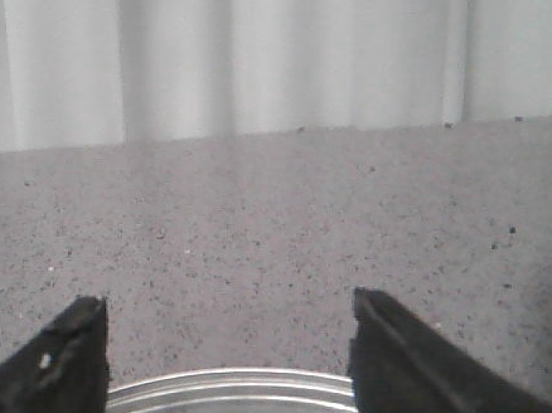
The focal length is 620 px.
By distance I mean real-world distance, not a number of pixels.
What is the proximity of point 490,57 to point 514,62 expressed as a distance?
2.1cm

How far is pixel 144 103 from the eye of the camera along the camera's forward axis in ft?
1.703

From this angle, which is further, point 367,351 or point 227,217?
point 227,217

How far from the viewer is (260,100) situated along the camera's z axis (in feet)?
1.762

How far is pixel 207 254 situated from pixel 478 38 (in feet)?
1.115

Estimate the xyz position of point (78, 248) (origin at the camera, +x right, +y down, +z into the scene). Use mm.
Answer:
(-114, 25, 353)

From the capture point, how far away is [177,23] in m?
0.500

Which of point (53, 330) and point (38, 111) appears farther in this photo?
point (38, 111)

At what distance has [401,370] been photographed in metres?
0.092

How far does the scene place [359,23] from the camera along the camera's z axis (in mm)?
516

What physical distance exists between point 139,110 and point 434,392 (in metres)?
0.471

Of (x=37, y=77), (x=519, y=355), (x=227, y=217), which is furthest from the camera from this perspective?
(x=37, y=77)

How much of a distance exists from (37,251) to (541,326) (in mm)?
262

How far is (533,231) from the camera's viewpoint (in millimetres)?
369

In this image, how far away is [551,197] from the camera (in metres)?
0.414

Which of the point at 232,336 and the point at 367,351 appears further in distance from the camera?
the point at 232,336

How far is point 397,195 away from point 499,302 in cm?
13.1

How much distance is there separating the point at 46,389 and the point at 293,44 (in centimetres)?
47.2

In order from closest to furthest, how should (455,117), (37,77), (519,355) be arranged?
1. (519,355)
2. (37,77)
3. (455,117)

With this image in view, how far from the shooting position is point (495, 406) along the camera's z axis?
0.249ft

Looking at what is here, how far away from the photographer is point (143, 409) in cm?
23.3

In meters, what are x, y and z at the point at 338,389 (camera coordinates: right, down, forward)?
(0.024, 0.070, 0.244)

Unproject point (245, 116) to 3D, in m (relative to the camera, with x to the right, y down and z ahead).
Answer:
(-0.027, -0.079, 0.542)
